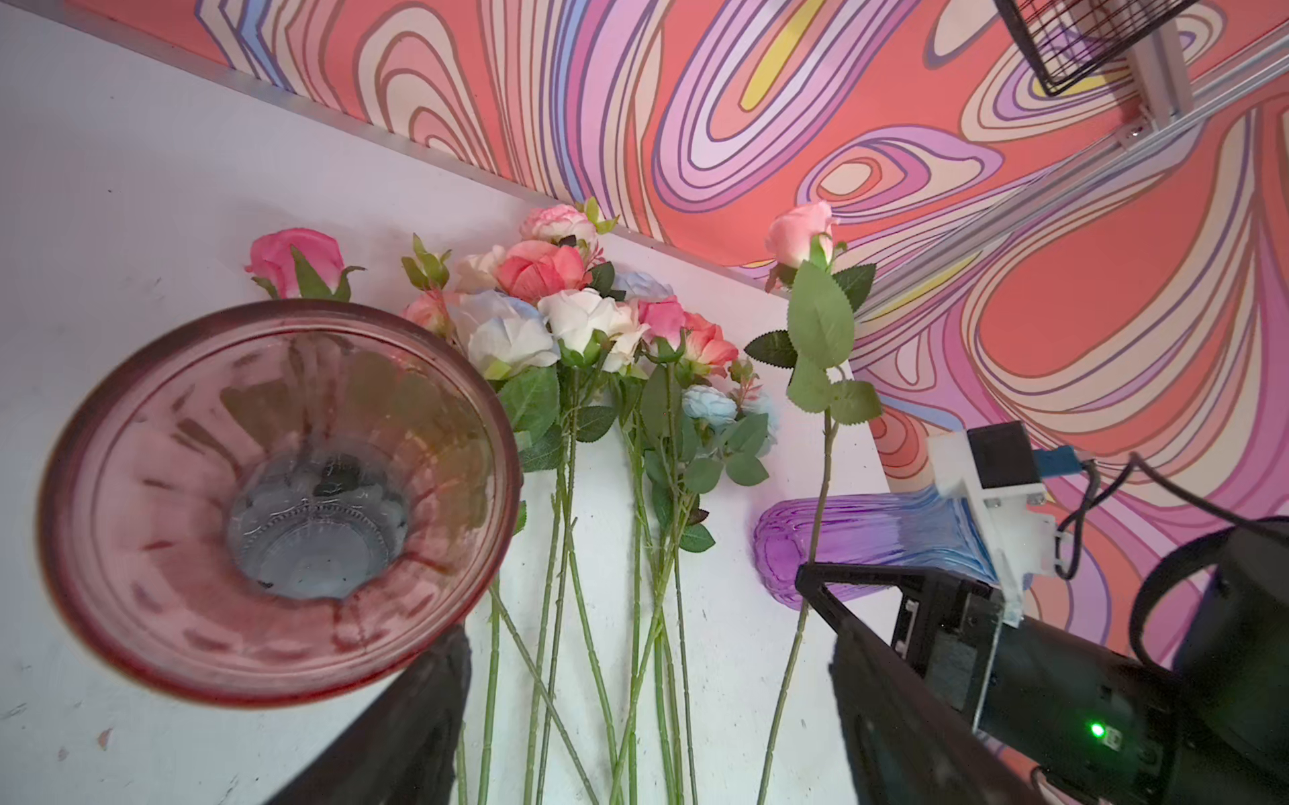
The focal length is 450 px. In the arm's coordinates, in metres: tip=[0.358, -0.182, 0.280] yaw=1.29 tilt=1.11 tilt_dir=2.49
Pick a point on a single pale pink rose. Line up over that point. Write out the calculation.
Single pale pink rose: at (822, 318)
Going straight down, the gripper lands at: (393, 669)
Error right in the picture ≈ 0.168 m
Error up in the picture ≈ 0.184 m
Picture right, in the arm's axes = (cos(yaw), sin(yaw)) = (cos(1.29), sin(1.29)) = (0.277, 0.961)
Picture up, in the arm's axes = (-sin(yaw), cos(yaw)) = (-0.961, 0.277)
Move = error right * picture right + error up * picture up = 0.168 * (0.277, 0.961) + 0.184 * (-0.961, 0.277) = (-0.130, 0.212) m
Goal = tip + move = (0.358, -0.182) + (-0.130, 0.212) = (0.228, 0.030) m
Length of the move = sqrt((-0.130)^2 + 0.212^2) = 0.249 m
Lined up before the move (within 0.02 m)? 0.249 >= 0.02, so no
